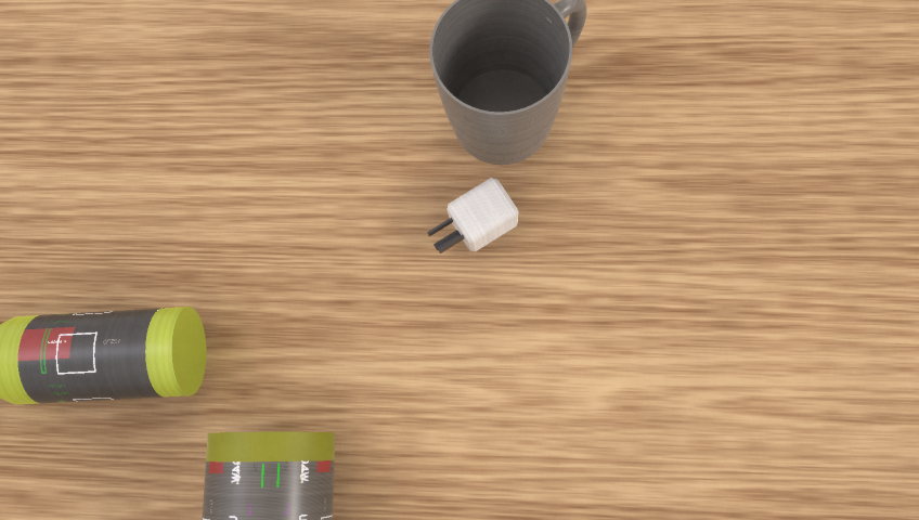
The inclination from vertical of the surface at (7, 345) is 78 deg.
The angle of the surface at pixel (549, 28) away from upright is 2 deg.
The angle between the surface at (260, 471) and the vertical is 82 deg.
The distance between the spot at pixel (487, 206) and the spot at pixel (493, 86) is 0.092 metres.
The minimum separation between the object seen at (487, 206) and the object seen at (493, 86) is 0.015 metres.
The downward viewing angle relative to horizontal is 76 deg.
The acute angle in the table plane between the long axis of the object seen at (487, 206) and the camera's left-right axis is 32 deg.
